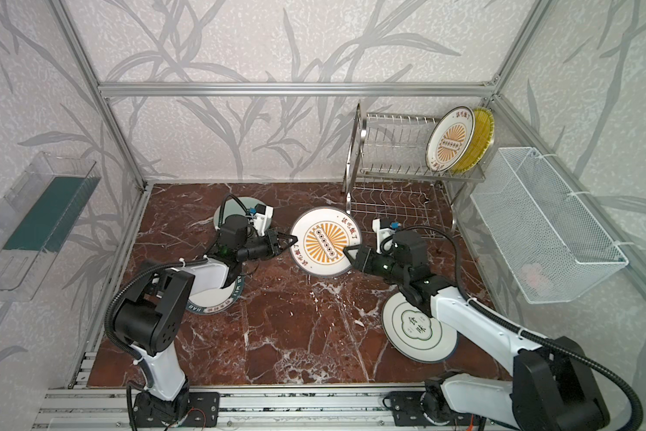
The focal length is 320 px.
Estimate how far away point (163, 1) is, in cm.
80.7
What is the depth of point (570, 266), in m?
0.610
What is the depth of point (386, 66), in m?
0.943
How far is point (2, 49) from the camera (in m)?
0.660
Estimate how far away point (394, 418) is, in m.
0.735
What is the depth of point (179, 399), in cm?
65.9
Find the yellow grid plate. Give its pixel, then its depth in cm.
(484, 125), 80.7 cm
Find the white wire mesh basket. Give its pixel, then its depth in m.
(566, 258), 0.612 m
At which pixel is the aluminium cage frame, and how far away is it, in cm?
(104, 90), 96.1 cm
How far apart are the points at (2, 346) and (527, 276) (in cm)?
117.1
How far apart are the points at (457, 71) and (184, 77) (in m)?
0.819
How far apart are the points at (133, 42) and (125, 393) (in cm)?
89.1
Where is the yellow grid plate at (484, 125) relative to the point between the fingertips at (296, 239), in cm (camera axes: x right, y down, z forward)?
47.1, -29.6, -8.2
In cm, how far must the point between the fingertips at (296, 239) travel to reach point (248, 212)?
15.4
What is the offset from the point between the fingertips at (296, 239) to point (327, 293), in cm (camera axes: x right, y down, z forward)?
9.5, 16.7, 6.0
